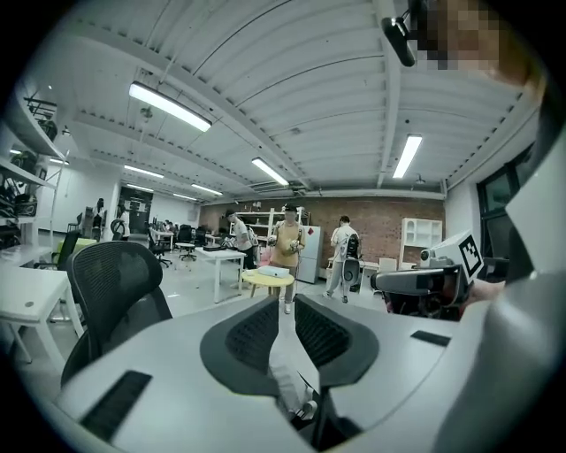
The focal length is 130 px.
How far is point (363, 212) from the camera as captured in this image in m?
3.470

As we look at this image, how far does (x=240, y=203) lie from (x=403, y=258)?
5.926 metres

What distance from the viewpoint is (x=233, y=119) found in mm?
1534

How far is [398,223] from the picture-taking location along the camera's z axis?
2.965 metres

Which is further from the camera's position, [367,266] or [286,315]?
[367,266]

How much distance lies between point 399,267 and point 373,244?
90.5 cm

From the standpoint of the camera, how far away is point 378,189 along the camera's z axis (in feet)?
9.922

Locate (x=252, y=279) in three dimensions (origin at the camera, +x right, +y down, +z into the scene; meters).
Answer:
(-0.345, 0.539, 1.326)

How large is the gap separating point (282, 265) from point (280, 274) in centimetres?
43.3

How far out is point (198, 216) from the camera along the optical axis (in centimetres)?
578.9

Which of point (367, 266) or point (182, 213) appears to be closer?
point (367, 266)

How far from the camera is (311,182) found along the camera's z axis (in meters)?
4.073

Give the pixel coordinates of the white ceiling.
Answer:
(292, 80)

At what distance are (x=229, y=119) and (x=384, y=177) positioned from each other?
11.878 ft

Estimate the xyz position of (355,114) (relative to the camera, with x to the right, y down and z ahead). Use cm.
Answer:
(98.0, -157.8, 140.8)

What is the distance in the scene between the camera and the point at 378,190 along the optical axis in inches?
119.65

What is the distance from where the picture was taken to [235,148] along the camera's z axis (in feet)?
8.527

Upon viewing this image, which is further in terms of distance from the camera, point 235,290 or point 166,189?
point 166,189
